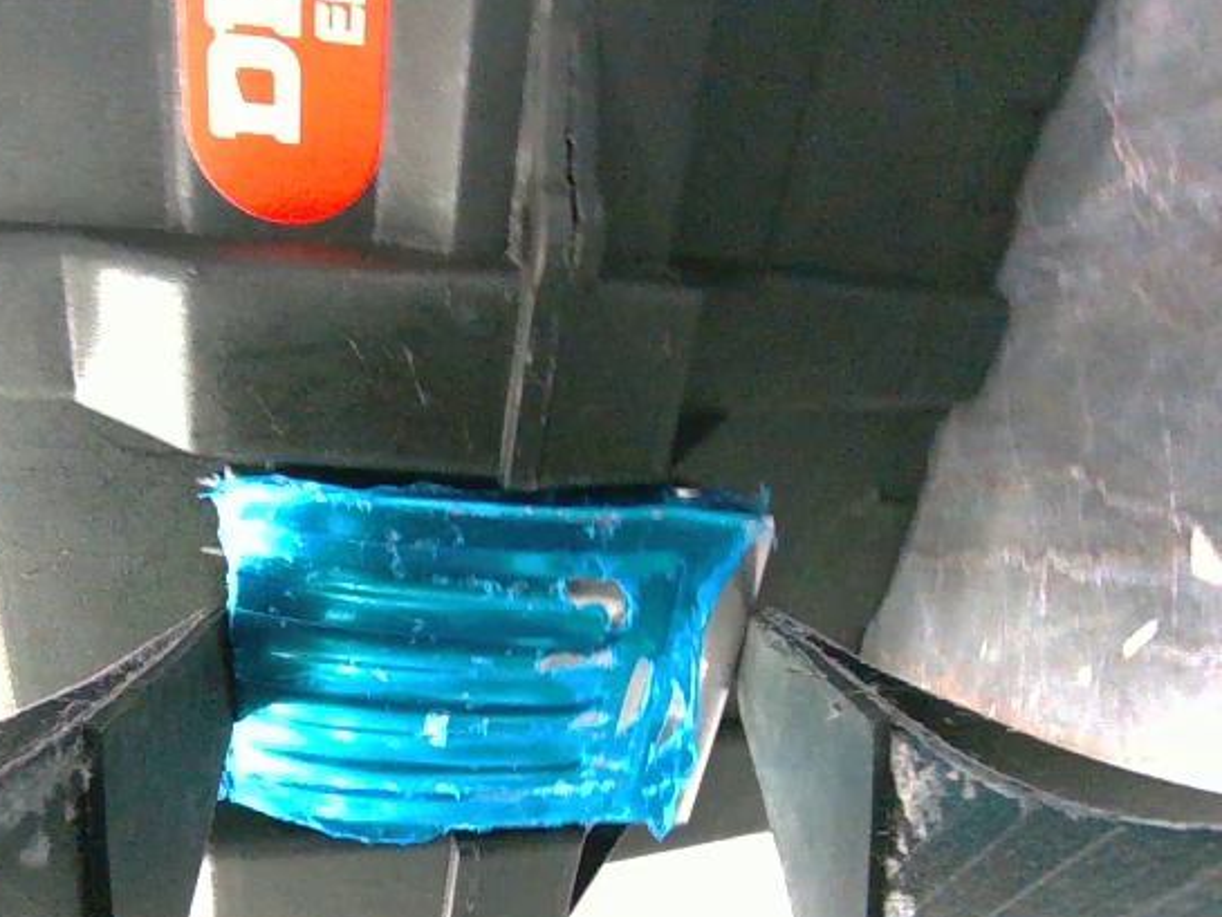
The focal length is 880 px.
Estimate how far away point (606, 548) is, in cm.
13.0
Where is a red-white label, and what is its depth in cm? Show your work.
Position in the image: (283, 59)
Edges: (184, 103), (384, 103)
Size in pixels = 384 - 184 = 200 px
Actual size ≈ 2.5 cm
Depth = focal length * actual size / size in pixels = 880 * 2.5 / 200 = 11.0 cm
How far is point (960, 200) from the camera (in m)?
0.162
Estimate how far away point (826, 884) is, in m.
0.111
